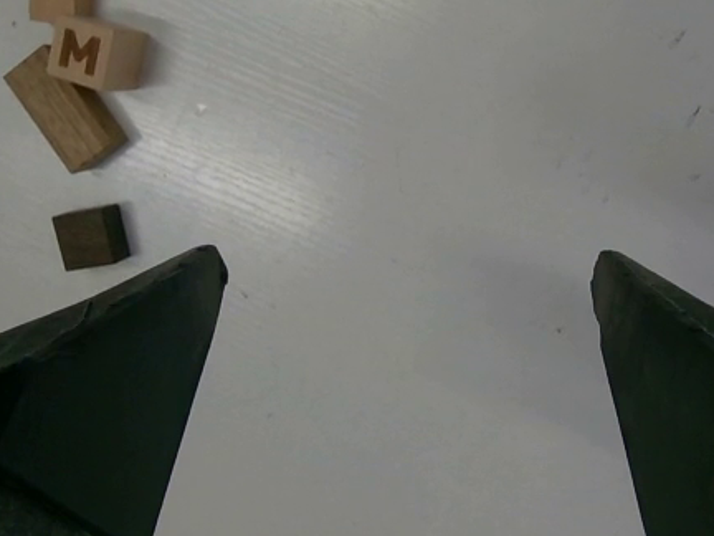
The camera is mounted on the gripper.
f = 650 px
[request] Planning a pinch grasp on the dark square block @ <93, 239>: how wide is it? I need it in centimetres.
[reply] The dark square block @ <93, 239>: about 3.3 cm.
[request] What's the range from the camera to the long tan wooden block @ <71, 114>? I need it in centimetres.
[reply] Looks like 32.3 cm.
